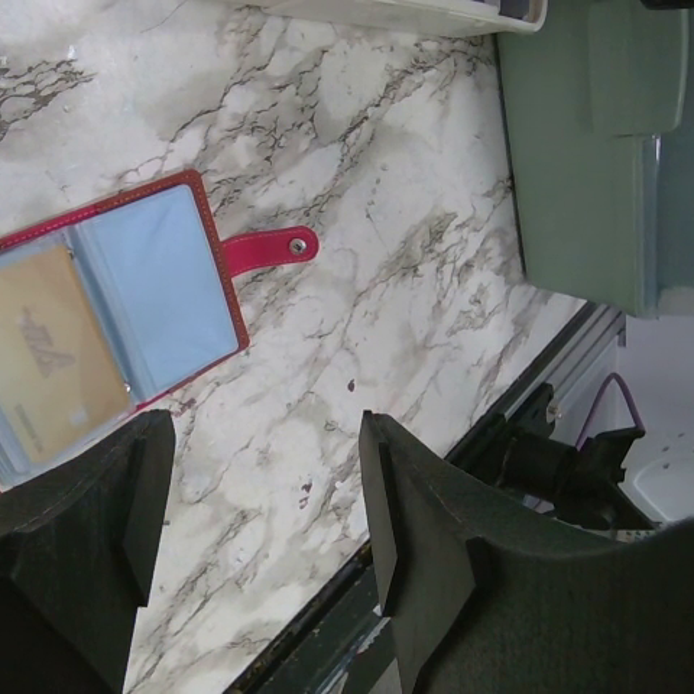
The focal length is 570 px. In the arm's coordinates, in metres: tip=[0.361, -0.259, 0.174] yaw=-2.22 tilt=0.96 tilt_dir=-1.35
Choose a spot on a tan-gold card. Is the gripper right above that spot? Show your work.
Tan-gold card: at (23, 318)
Going straight down, the gripper lands at: (60, 349)
Offset right in the image ≈ -0.014 m
Offset up in the image ≈ 0.016 m
Image right, in the arm's axes = (cos(yaw), sin(yaw)) = (cos(-2.22), sin(-2.22)) = (-0.605, -0.797)
Image up, in the arm's axes = (-sin(yaw), cos(yaw)) = (0.797, -0.605)
Move = offset right × image right + offset up × image up = -0.014 × (-0.605, -0.797) + 0.016 × (0.797, -0.605) = (0.021, 0.001) m
Target = tip + move = (0.361, -0.259) + (0.021, 0.001) = (0.382, -0.258) m
Distance to move = √(0.021² + 0.001²) = 0.021 m
Lined up (within 0.02 m)? 0.021 ≥ 0.02, so no
